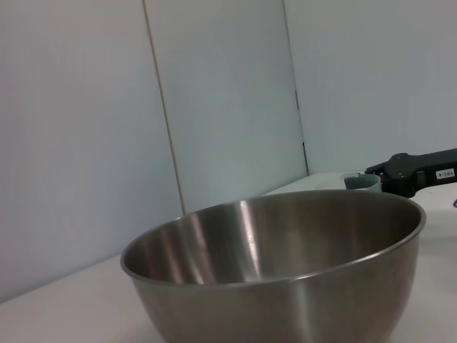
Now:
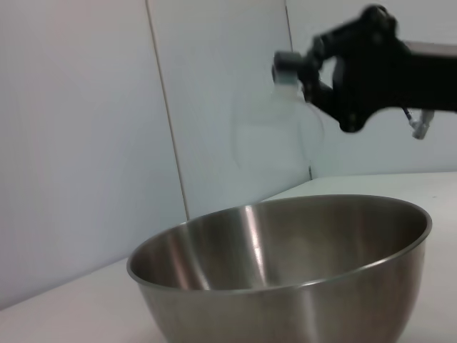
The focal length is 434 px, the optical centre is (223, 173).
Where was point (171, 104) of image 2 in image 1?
[167, 99]
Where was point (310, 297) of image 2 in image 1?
[304, 291]
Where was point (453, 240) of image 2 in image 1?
[448, 235]
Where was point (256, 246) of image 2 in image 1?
[251, 241]
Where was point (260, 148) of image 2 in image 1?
[256, 143]
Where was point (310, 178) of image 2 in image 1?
[307, 173]
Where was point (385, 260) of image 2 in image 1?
[378, 254]
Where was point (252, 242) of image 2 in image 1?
[247, 237]
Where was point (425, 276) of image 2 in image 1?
[420, 270]
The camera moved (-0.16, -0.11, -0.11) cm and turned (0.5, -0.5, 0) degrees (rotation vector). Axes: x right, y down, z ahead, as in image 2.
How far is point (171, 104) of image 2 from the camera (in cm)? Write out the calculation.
Match in image 1: (167, 99)
Lens distortion: small
Corrected for the turn = (167, 99) rotated by (-0.5, 0.5, 0) degrees = (171, 103)
Parallax in y = 103 − 104 = -1 px, too small to triangulate
Depth ≈ 75.3 cm
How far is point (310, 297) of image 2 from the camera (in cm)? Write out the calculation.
Match in image 1: (304, 291)
Lens distortion: small
Corrected for the turn = (304, 291) rotated by (-0.5, 0.5, 0) degrees = (308, 295)
Parallax in x = 308 − 310 = -2 px, too small to triangulate
Depth ≈ 21.2 cm
